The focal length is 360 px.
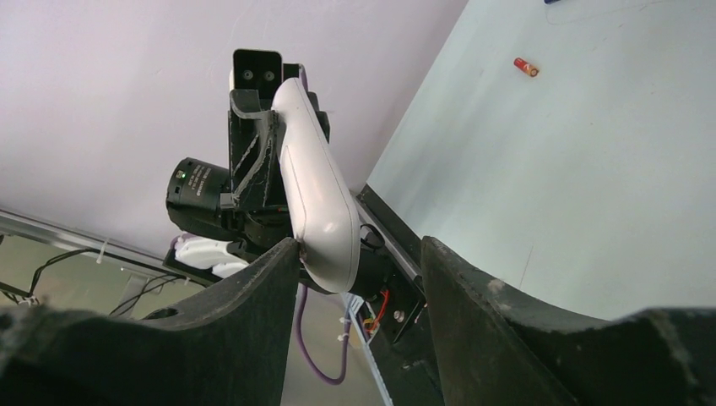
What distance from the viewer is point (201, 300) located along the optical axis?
8.4 cm

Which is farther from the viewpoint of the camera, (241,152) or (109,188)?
(109,188)

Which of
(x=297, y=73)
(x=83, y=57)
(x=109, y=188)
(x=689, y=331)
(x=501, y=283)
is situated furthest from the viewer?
(x=109, y=188)

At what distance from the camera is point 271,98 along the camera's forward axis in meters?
0.323

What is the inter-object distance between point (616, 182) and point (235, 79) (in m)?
0.321

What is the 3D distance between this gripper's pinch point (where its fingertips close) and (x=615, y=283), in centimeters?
21.2

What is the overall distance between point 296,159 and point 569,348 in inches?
5.37

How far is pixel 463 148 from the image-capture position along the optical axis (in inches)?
18.90

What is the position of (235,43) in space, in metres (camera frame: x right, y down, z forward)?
(-0.219, -0.280, 0.629)

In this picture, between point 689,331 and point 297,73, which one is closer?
point 689,331

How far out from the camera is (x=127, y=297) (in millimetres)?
698

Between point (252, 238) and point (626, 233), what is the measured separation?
1.021 ft

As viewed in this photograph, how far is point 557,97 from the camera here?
1.218 ft

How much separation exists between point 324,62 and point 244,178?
0.522 m

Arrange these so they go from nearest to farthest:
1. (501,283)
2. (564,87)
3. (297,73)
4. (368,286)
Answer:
(501,283) < (297,73) < (564,87) < (368,286)

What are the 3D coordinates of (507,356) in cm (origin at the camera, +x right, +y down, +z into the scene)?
(2.5, 2.6, 6.3)

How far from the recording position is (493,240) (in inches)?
14.58

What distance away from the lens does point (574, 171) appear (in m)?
0.320

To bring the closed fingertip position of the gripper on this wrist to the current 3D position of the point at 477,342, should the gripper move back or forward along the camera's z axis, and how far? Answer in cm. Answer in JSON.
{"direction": "back", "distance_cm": 7.1}

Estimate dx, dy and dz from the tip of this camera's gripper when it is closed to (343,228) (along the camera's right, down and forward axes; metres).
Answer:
(-0.006, -0.008, -0.013)

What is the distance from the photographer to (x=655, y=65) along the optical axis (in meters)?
0.293

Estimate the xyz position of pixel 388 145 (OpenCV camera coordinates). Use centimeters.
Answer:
(5.3, -11.2, 69.5)

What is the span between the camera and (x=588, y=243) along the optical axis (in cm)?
28.3

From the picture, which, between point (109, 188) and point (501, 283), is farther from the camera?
point (109, 188)

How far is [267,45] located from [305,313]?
0.506 m

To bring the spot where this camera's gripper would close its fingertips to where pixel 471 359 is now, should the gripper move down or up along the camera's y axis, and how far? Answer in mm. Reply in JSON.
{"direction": "down", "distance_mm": 18}

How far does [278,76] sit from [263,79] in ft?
0.042
